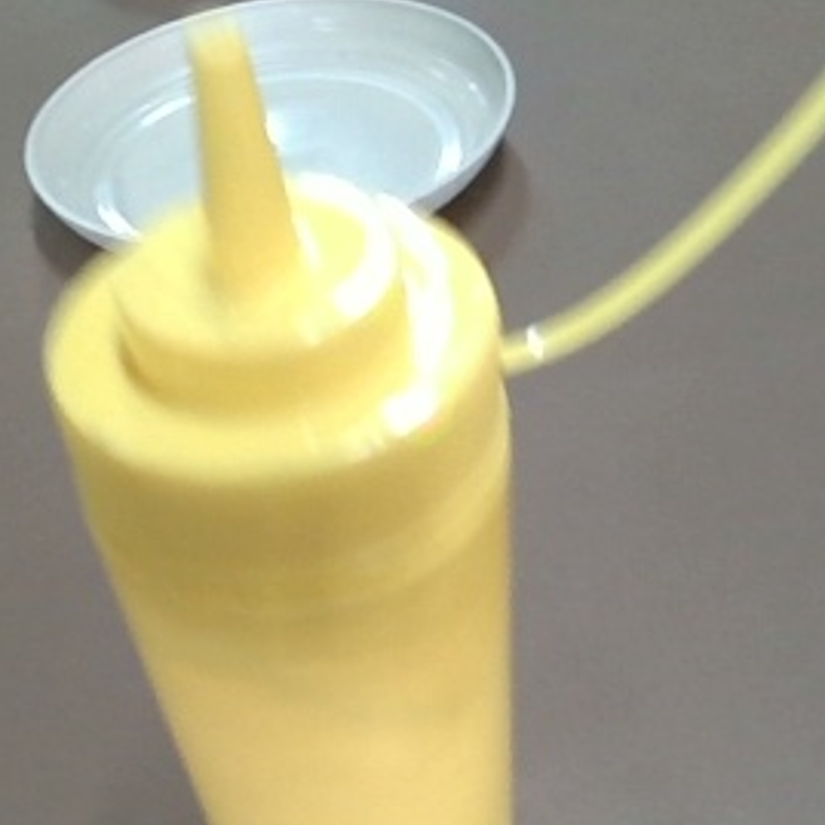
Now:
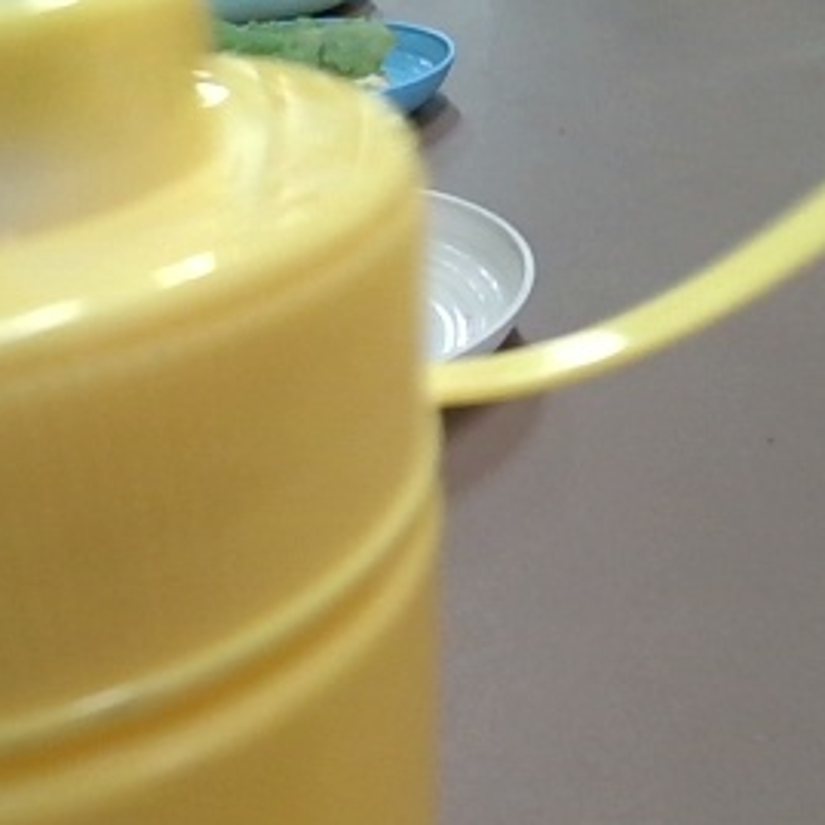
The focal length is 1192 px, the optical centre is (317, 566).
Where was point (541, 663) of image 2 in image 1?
[549, 423]
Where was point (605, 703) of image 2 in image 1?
[598, 448]
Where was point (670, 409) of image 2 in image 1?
[633, 201]
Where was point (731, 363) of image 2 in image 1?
[682, 153]
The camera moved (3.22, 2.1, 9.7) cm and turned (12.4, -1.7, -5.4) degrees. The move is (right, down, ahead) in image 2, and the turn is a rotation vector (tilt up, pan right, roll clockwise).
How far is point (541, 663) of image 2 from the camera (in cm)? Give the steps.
Same point in image 1: (549, 423)
Lens distortion: small
Corrected for the turn = (549, 423) rotated by (-12.4, 1.7, 5.4) degrees = (586, 706)
Disparity in x = 586 − 541 = 45 px
Pixels from centre = 586 − 317 = 269 px
Depth = (focal length × move right − pixels from centre × move ahead) ÷ disparity = (1192 × 3.22 − 269 × 9.7) ÷ 45 = (3838.24 − 2609.3) ÷ 45 = 1228.94 ÷ 45 = 27.3 cm
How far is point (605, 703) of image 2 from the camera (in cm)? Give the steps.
Same point in image 1: (598, 448)
Lens distortion: small
Corrected for the turn = (598, 448) rotated by (-12.4, 1.7, 5.4) degrees = (635, 736)
Disparity in y = 736 − 703 = 33 px
Pixels from centre = 736 − 566 = 170 px
Depth = (focal length × move down − pixels from centre × move ahead) ÷ disparity = (1192 × 2.1 − 170 × 9.7) ÷ 33 = (2503.2 − 1649) ÷ 33 = 854.2 ÷ 33 = 25.9 cm
